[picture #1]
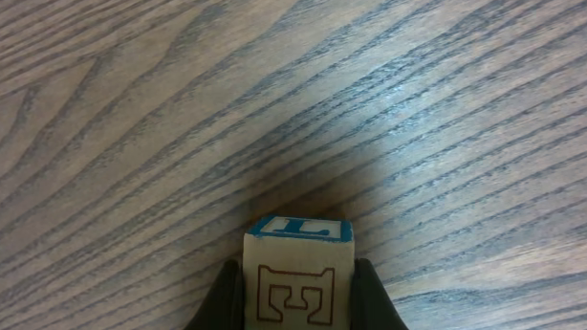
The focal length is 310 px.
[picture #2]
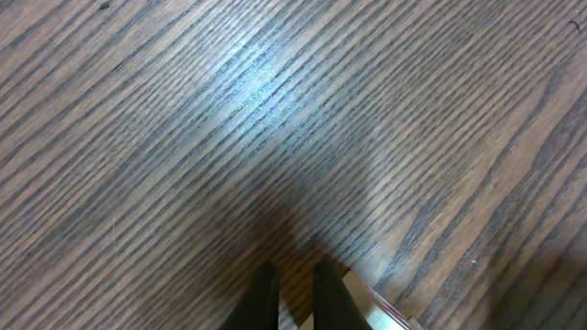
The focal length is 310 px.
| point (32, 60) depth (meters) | 0.11 |
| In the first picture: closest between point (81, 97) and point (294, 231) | point (294, 231) |
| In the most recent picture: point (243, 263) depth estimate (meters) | 0.11 |
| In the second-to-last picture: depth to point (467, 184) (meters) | 0.11 |
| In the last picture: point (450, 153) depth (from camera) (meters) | 0.12 |
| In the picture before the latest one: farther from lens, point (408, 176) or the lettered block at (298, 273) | point (408, 176) |
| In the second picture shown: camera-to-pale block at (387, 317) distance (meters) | 0.11 |
